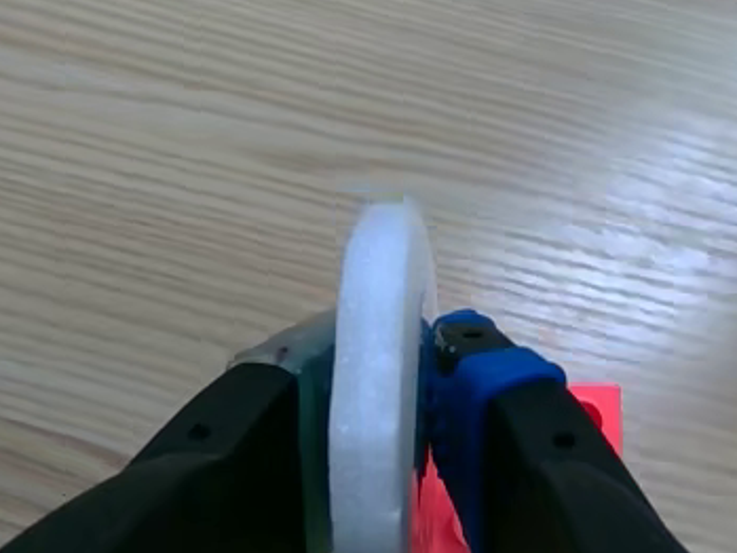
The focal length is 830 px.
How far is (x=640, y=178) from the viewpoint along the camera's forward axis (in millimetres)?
206

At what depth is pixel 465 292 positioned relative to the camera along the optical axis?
0.199 m

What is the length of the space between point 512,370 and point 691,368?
0.338 feet

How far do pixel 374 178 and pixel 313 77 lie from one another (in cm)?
3.4

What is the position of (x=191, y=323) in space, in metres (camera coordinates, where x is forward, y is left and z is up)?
(0.202, 0.041, -0.011)

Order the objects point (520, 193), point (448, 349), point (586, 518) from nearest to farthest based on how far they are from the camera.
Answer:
point (586, 518) < point (448, 349) < point (520, 193)

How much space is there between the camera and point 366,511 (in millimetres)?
88

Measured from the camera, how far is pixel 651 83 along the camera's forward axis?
215 millimetres

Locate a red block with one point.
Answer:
(440, 526)

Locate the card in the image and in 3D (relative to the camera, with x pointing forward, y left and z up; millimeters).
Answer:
(385, 431), at (89, -2, -17)

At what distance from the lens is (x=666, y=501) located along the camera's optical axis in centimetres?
17.7

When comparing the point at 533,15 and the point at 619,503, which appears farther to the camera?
the point at 533,15

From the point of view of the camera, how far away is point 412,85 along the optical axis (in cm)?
22.1

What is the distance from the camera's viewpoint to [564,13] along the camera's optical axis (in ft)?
0.739

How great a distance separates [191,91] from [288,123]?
0.027 meters

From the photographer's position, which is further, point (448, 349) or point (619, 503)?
point (448, 349)

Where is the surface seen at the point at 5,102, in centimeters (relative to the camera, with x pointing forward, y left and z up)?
(22.9, 9.3, 4.5)

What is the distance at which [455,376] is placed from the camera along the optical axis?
0.353ft
